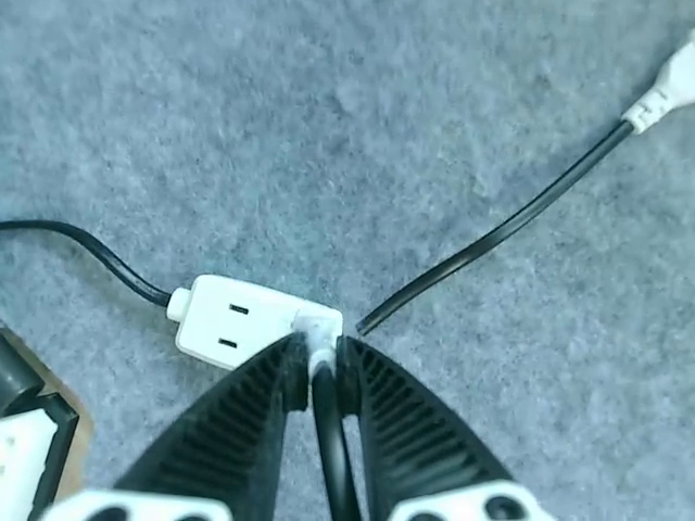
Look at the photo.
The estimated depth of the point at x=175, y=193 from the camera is 184 mm.
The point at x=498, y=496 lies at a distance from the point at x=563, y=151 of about 142 mm.
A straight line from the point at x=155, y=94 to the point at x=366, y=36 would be 83 mm long.
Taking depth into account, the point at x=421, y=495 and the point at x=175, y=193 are 145 mm apart.
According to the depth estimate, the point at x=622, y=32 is 185 mm from the camera.
